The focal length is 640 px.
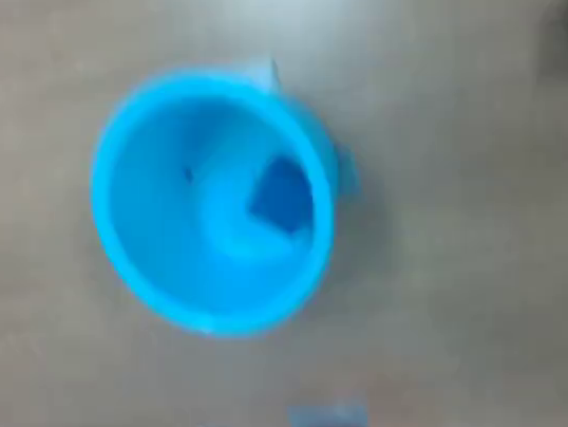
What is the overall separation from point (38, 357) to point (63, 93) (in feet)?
0.521

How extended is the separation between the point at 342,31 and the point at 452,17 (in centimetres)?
4.8

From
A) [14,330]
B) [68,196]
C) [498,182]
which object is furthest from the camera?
[14,330]

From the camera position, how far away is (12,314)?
381mm

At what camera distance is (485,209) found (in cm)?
30.3

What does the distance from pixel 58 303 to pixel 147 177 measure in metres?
0.124

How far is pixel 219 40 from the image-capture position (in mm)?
310

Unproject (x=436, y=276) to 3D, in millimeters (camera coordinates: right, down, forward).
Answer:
(75, 31, 316)

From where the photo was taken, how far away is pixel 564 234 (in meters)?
0.298

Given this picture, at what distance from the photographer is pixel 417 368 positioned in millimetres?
331

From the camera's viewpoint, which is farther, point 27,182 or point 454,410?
point 27,182

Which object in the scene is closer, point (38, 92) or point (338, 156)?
point (338, 156)

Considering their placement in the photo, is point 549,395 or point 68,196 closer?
point 549,395

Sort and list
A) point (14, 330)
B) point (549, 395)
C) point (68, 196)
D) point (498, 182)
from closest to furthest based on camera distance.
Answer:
point (498, 182) < point (549, 395) < point (68, 196) < point (14, 330)

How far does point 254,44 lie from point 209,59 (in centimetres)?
2.4

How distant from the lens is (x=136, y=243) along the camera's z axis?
282mm

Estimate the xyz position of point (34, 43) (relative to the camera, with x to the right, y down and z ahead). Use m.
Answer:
(-0.127, -0.086, 0.332)

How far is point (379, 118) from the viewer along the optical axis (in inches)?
11.91

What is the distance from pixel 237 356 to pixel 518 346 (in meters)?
0.146

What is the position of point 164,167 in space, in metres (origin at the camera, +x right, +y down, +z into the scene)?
(-0.057, -0.022, 0.307)

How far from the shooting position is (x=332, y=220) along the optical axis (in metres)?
0.244

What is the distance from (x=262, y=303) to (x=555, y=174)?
14.3 cm

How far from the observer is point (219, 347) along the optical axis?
13.97 inches
